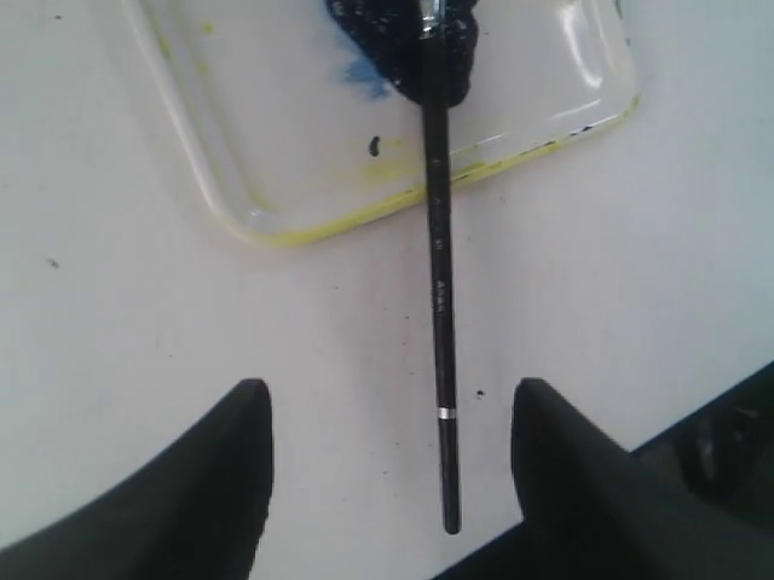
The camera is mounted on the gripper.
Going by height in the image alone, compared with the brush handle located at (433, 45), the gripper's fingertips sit lower.
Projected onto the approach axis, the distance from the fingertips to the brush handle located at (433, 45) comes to 21.2 centimetres.
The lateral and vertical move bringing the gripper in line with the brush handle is 2.2 centimetres right and 6.9 centimetres up.
